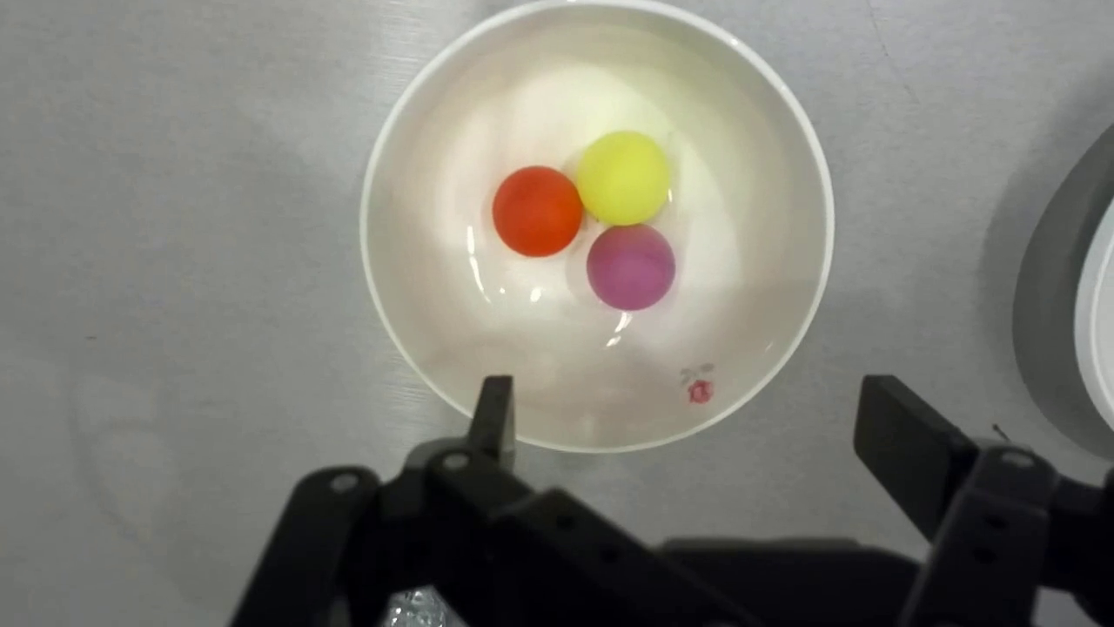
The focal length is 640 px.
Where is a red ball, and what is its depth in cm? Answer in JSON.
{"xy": [538, 211], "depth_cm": 26.3}
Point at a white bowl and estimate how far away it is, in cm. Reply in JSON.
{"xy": [739, 218], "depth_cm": 27.6}
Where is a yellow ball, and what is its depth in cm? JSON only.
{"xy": [625, 178], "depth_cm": 25.5}
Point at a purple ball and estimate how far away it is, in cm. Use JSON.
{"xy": [630, 268], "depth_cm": 26.6}
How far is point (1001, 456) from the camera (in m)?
0.116
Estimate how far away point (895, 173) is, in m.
0.287
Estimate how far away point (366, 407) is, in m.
0.359
